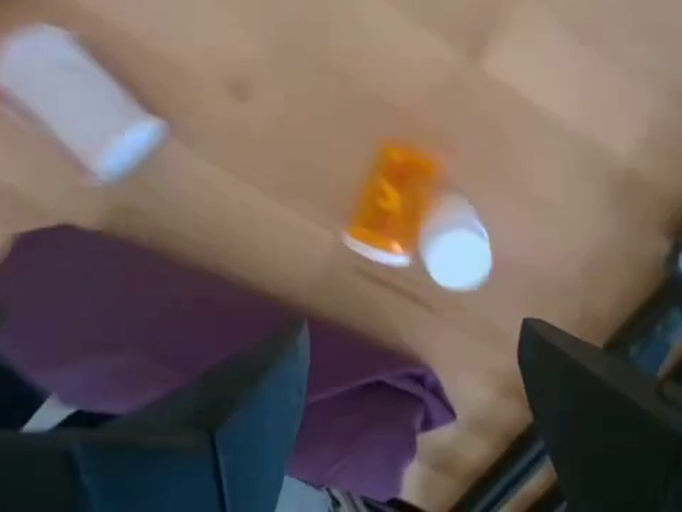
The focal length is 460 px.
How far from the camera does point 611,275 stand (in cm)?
28.9

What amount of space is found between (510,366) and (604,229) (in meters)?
0.115

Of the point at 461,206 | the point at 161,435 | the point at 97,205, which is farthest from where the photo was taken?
the point at 97,205

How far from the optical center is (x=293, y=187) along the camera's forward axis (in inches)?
11.87

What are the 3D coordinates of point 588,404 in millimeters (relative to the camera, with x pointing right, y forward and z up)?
(42, 74, -25)

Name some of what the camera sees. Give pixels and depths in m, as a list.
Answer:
- white cap (458, 259): 0.229 m

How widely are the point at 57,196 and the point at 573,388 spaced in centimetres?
35.3

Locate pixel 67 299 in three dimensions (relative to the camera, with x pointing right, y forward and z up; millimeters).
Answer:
(-150, 265, -24)

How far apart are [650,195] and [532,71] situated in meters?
0.107

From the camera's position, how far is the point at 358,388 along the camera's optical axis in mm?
282

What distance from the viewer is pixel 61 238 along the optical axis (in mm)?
283

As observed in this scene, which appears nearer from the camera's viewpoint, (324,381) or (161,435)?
(161,435)

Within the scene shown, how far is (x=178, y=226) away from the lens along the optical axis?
32.5 centimetres

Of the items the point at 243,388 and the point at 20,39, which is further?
the point at 20,39

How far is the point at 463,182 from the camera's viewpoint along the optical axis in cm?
28.3

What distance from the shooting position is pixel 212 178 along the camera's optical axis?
308 mm

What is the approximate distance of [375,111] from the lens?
276mm

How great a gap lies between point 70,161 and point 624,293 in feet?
1.253
